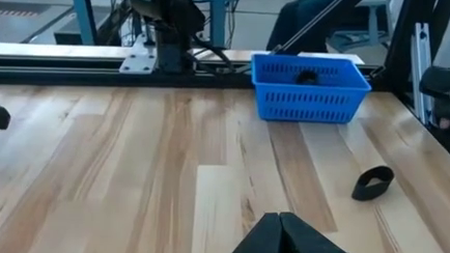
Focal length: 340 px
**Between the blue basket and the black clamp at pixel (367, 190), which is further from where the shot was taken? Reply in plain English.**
The blue basket, it's more distant.

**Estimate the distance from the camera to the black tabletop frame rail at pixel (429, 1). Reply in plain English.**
Depth: 480 millimetres.

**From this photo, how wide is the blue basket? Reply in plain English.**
About 143 millimetres, judging by the image.

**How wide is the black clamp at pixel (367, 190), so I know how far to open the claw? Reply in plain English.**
29 millimetres

